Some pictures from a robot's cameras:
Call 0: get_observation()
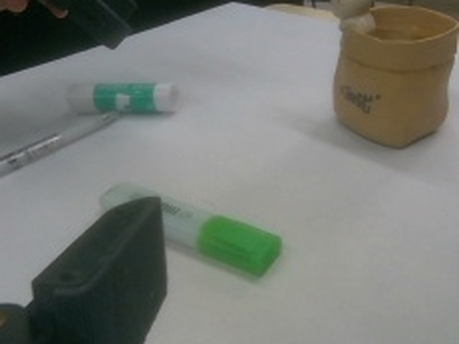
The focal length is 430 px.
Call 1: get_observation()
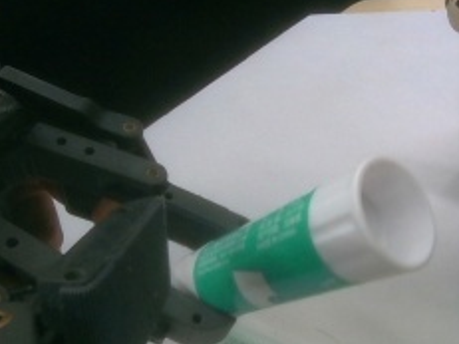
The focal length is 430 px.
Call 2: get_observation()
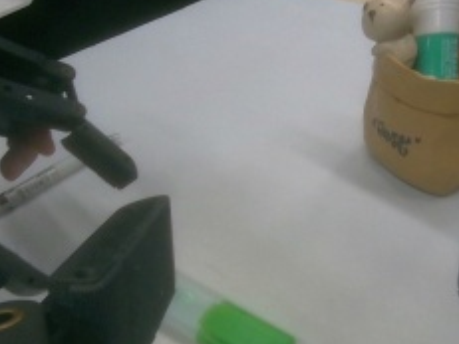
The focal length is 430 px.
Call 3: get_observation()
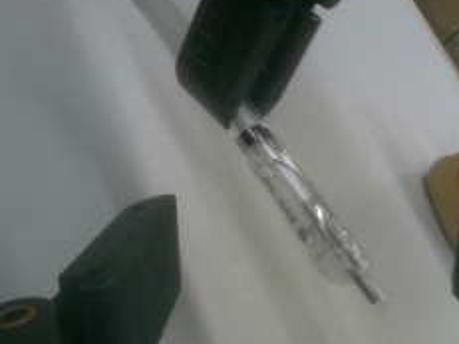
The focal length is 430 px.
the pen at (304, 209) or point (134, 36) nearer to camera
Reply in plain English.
That would be the pen at (304, 209).
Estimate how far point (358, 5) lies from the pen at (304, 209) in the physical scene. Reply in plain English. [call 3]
It comes to 0.344 m.
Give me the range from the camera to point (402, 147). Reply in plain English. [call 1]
Around 0.277 m.
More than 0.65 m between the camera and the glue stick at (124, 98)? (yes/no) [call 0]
No.
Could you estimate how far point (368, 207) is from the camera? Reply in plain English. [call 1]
It's about 0.087 m away.
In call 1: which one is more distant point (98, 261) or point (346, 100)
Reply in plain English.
Point (346, 100) is further.
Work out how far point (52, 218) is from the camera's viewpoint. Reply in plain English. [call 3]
I'd estimate 0.152 m.
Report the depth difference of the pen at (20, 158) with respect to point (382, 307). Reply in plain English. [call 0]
The gap is 0.150 m.
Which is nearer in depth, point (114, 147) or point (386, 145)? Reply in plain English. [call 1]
Pretty sure it's point (114, 147).
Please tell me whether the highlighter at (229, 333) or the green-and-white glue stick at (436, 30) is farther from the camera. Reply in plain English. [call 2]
Looks like the green-and-white glue stick.
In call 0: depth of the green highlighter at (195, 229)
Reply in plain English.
Depth: 0.237 m.
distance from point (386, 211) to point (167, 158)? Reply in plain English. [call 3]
They're about 0.145 m apart.
